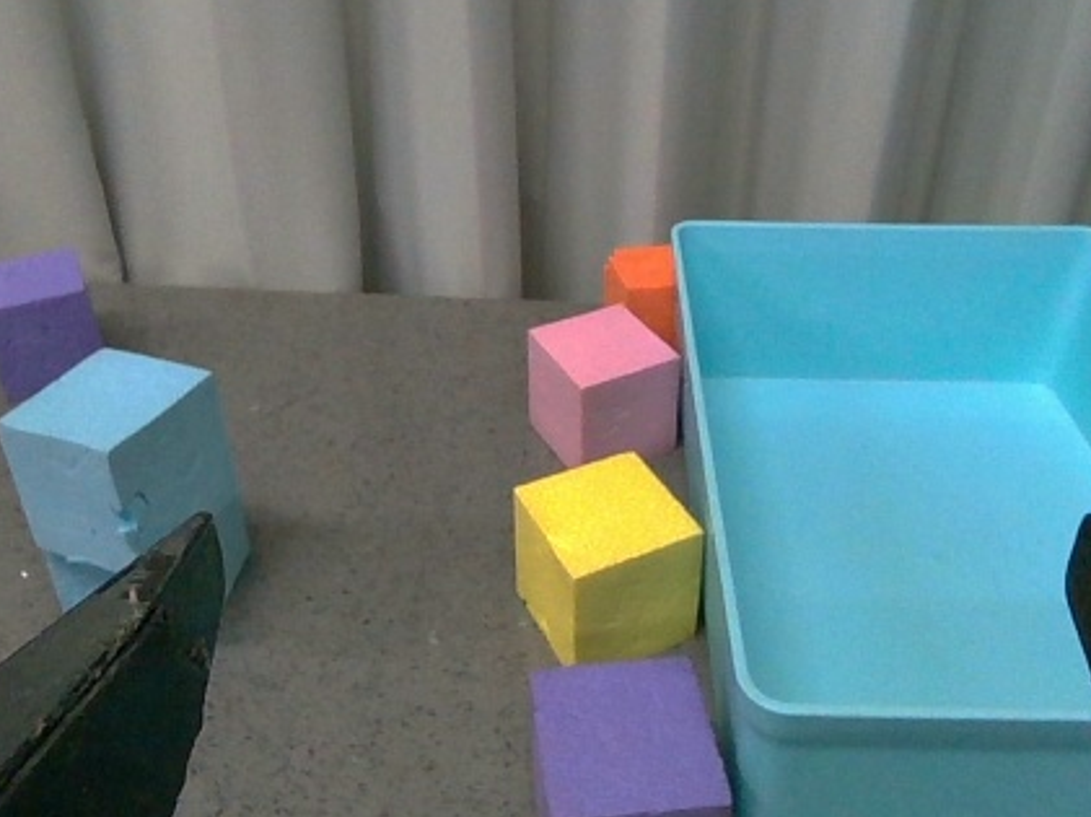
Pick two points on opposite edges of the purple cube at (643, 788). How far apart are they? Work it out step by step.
True span ≈ 5.9 cm
Edge pixels: (539, 800), (727, 779)
Span in pixels = √((727 − 539)² + (800 − 779)²) = 189 px
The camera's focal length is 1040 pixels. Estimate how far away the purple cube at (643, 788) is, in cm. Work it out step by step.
Depth = focal length × true span / span in pixels = 1040 × 5.9 / 189 = 32.5 cm
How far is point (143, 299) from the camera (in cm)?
70.8
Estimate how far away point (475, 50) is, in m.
0.631
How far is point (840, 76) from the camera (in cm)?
64.9
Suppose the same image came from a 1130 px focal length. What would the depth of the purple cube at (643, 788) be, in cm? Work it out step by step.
Depth = focal length × true span / span in pixels = 1130 × 5.9 / 189 = 35.3 cm
